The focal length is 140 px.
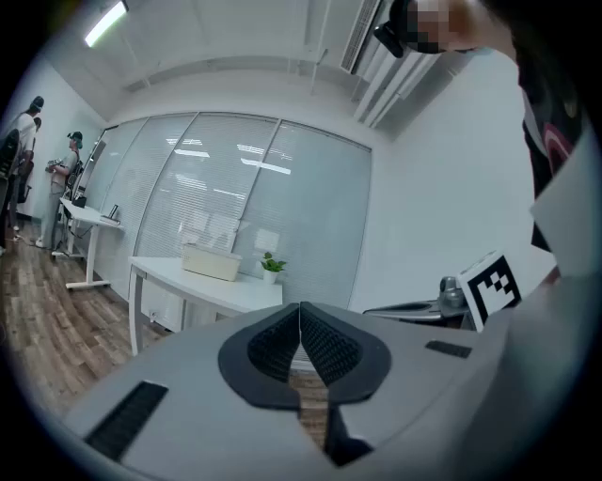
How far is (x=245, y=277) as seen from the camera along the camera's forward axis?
0.998 m

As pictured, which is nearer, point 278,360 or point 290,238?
point 278,360

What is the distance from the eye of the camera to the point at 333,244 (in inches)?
48.02

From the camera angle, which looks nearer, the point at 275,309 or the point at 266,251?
the point at 275,309

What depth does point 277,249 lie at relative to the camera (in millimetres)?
1155

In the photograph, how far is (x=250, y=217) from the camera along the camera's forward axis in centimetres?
115.6

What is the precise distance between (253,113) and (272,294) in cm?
185.1

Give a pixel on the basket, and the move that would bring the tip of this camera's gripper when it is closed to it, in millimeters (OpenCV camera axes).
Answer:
[212,263], offset (-511, 92, 618)

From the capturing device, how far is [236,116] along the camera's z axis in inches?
49.32

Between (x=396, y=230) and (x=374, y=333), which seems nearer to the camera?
(x=374, y=333)

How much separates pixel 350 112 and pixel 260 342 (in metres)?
2.310

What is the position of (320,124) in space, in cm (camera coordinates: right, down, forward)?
(23.0, -130.4, 135.6)

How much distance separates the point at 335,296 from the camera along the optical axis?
46.12 inches

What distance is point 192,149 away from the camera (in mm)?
1144

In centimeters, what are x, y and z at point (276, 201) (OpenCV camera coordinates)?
(-20.9, -32.0, 119.9)

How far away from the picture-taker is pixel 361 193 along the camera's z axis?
1318 mm

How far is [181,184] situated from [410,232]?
2097mm

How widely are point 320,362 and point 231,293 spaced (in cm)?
64.8
